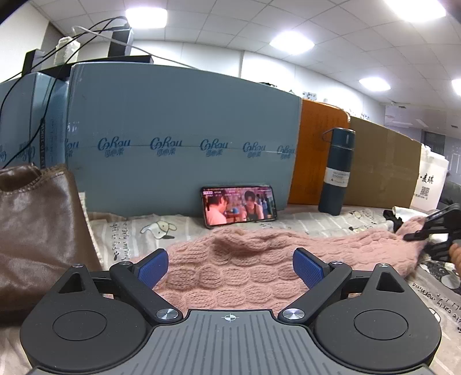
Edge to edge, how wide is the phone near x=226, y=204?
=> ~70 mm.
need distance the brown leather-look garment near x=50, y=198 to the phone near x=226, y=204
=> ~294 mm.
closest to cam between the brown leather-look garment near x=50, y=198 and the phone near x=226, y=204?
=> The brown leather-look garment.
